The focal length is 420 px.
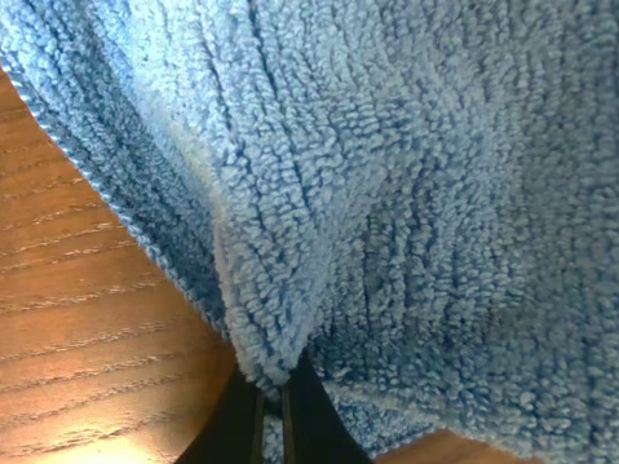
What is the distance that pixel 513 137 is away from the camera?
11.2cm

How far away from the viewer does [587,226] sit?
110 millimetres

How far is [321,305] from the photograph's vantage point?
0.326 feet

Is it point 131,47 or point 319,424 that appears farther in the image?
point 131,47

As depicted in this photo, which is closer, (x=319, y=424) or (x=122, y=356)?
(x=319, y=424)

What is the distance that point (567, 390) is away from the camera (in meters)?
0.105

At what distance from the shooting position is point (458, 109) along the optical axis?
0.108 meters

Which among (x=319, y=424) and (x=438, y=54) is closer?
(x=319, y=424)

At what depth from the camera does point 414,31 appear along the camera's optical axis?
10.5cm

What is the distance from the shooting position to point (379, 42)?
103mm

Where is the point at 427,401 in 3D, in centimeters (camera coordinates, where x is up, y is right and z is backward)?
(-4.0, 2.7, -10.2)

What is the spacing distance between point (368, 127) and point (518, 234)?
0.047 meters

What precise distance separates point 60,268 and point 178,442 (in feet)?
0.158

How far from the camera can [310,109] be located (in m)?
0.098

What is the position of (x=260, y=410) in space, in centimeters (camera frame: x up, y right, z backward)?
(-3.2, -0.9, -7.3)

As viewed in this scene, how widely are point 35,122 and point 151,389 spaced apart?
67mm

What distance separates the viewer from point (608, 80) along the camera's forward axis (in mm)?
111

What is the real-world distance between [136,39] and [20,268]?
0.193 ft

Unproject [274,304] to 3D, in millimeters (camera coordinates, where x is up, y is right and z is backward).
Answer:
(-16, -8, -90)

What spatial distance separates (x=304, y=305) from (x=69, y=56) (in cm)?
7.7

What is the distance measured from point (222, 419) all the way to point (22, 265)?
0.204 ft
